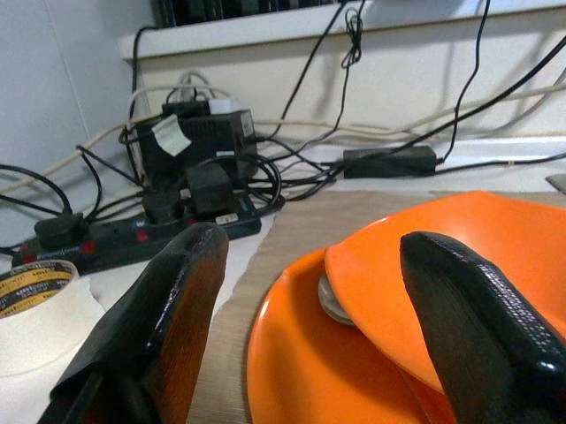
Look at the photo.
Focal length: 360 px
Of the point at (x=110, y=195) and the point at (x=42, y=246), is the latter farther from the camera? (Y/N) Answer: N
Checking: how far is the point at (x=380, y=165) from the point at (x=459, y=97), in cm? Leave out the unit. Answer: 14.9
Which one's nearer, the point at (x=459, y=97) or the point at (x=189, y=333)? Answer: point at (x=189, y=333)
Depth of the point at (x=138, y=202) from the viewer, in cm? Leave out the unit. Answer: 51.6
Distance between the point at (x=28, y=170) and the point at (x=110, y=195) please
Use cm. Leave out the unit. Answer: 14.4
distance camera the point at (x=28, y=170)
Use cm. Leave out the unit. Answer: 42.1
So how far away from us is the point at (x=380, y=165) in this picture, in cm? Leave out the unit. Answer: 52.8
